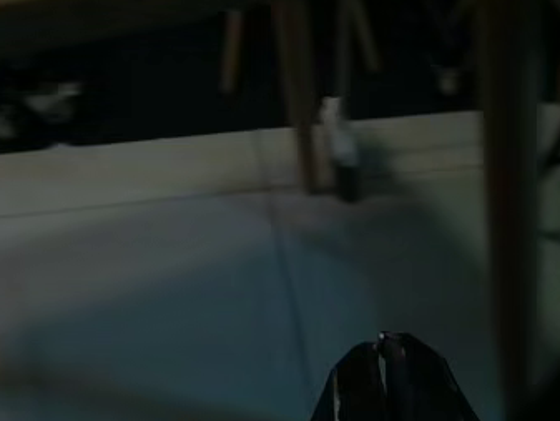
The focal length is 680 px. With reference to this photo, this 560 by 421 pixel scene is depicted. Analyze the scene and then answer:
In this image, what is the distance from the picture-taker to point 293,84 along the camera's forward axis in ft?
3.404

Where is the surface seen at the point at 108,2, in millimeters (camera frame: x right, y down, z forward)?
(-59, -73, 239)

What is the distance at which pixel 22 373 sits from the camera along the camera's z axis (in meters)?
0.950

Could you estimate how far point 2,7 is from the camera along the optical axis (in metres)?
0.229

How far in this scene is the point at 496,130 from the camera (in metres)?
0.480

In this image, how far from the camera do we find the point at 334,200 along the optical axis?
1.175 metres

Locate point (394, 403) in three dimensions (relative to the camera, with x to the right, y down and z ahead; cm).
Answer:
(1.5, 2.5, 8.3)

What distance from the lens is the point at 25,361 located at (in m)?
0.965

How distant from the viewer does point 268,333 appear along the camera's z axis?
3.192 feet

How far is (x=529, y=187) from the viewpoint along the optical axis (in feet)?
1.660

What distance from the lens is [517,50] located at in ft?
1.435
